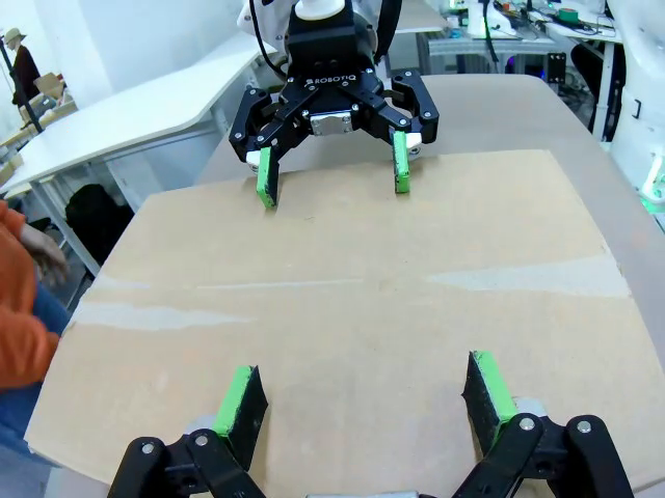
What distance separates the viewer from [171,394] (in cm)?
15.7

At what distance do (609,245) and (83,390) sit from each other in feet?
1.448

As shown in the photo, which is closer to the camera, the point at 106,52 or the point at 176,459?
the point at 176,459

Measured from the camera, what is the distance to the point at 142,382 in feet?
0.537

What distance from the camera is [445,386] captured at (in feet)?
0.453

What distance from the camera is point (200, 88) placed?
907mm

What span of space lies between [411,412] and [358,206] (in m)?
0.142

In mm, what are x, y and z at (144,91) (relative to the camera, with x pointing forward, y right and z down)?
(1102, -643, -560)

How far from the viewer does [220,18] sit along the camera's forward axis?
213.9cm

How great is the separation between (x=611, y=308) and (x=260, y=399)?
16.1 centimetres

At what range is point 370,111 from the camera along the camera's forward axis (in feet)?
0.855

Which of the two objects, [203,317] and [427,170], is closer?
[203,317]

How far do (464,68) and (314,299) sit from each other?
1.938 metres

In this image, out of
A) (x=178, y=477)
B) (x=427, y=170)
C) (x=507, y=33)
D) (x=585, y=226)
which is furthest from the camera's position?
(x=507, y=33)

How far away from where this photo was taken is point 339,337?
0.542ft

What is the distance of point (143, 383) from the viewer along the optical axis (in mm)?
163

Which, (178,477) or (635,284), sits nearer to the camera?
(178,477)

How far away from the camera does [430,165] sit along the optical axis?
0.268 meters

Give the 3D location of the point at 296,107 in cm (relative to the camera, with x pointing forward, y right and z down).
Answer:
(26.3, -2.6, -10.9)

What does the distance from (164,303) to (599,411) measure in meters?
0.222

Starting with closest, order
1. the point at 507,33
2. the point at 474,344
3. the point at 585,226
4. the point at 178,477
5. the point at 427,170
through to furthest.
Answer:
the point at 178,477, the point at 474,344, the point at 585,226, the point at 427,170, the point at 507,33

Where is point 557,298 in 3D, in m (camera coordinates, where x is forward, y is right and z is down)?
(0.154, 0.105, 0.020)

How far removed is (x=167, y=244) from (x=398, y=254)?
0.155 m
